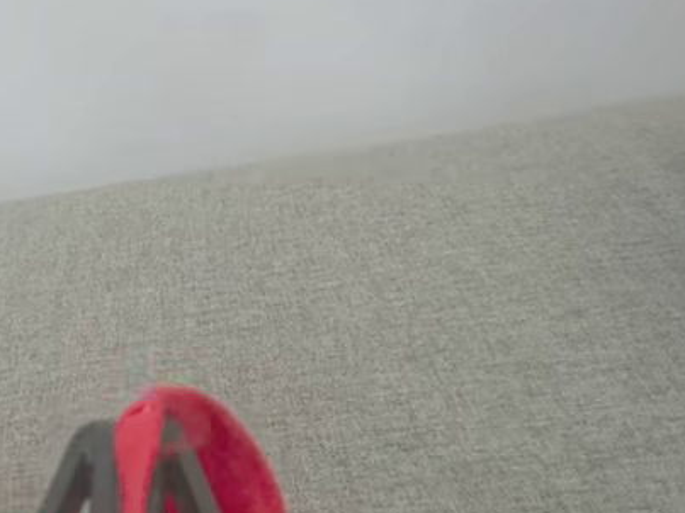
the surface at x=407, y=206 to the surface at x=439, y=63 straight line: 20.2 centimetres
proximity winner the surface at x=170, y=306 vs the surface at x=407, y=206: the surface at x=170, y=306
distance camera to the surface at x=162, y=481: 8.9 centimetres
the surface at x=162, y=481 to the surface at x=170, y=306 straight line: 14.4 centimetres
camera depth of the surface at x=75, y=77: 42.3 centimetres
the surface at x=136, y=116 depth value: 44.0 centimetres
